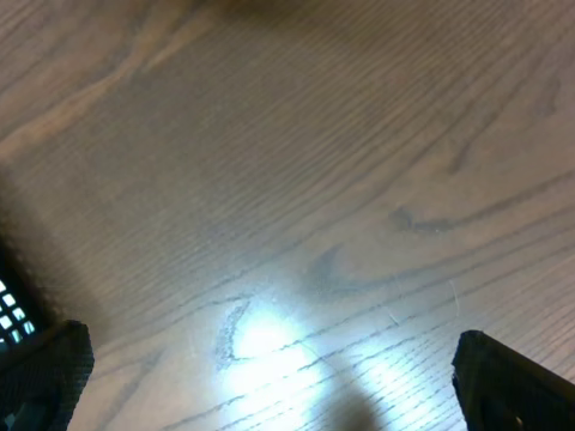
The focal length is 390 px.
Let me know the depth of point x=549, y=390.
Maybe 6.7 cm.
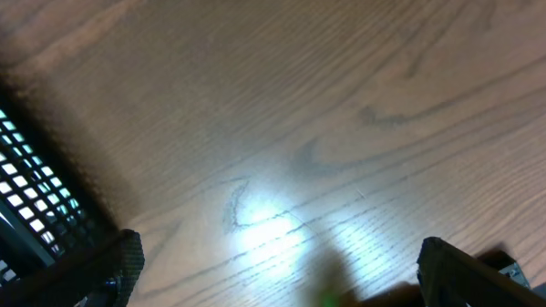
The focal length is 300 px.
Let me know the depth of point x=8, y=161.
Maybe 23.9 cm.
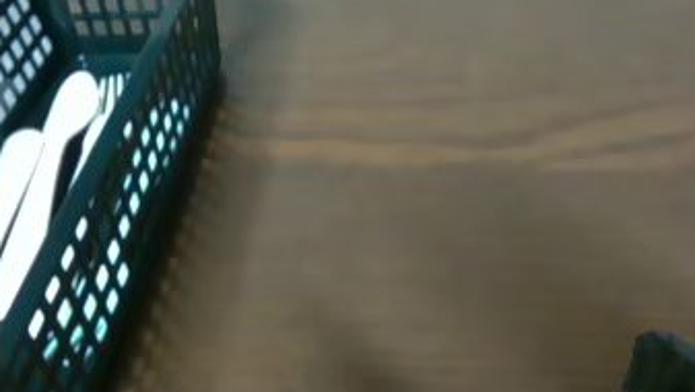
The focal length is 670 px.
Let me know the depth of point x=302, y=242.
Maybe 30.1 cm.
